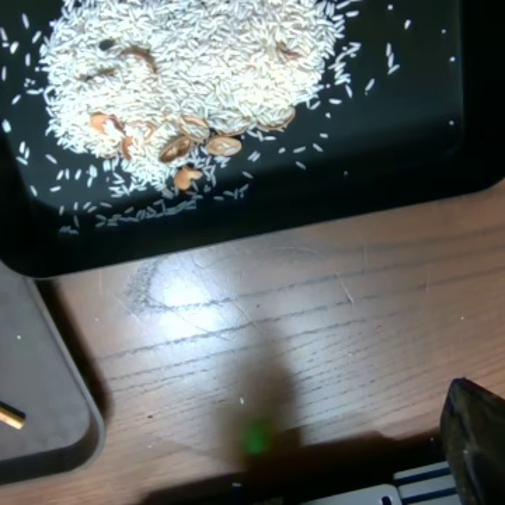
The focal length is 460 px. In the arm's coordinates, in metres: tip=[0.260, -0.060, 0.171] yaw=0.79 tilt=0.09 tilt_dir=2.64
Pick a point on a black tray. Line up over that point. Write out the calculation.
Black tray: pixel (427, 140)
Going straight down, the gripper lands at: (221, 205)
Error right in the picture ≈ 0.112 m
Error up in the picture ≈ 0.038 m
Picture right, in the arm's axes = (cos(yaw), sin(yaw)) = (cos(0.79), sin(0.79)) = (0.704, 0.710)
Picture up, in the arm's axes = (-sin(yaw), cos(yaw)) = (-0.710, 0.704)
Move = error right × picture right + error up × picture up = 0.112 × (0.704, 0.710) + 0.038 × (-0.710, 0.704) = (0.052, 0.106) m
Goal = tip + move = (0.260, -0.060) + (0.052, 0.106) = (0.312, 0.046) m
Distance to move = √(0.052² + 0.106²) = 0.118 m
Lined up before moving (within 0.02 m)? 0.118 ≥ 0.02, so no
